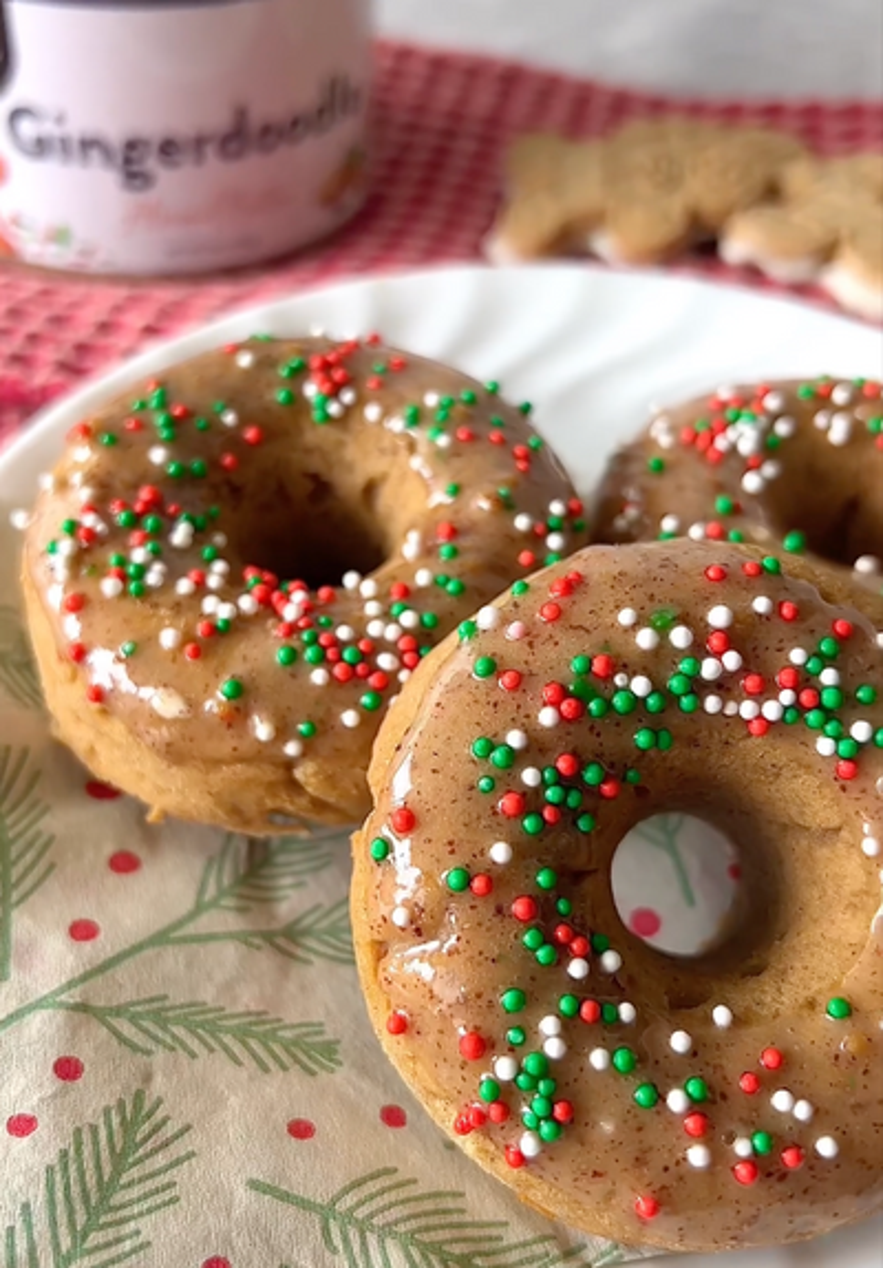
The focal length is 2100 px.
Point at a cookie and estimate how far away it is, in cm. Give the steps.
Location: (632, 188)
Edges: (497, 217), (802, 151)
Span in the image = sqrt((802 - 497)^2 + (217 - 151)^2) = 312 px
True span ≈ 6.0 cm
Depth = focal length * true span / span in the image = 2100 * 6.0 / 312 = 40.4 cm
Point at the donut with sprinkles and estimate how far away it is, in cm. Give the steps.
Location: (272, 566)
Edges: (56, 730), (497, 394)
Span in the image = sqrt((497 - 56)^2 + (730 - 394)^2) = 554 px
True span ≈ 7.8 cm
Depth = focal length * true span / span in the image = 2100 * 7.8 / 554 = 29.6 cm
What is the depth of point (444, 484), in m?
0.30
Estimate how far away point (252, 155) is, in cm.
37.3
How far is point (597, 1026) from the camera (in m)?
0.25
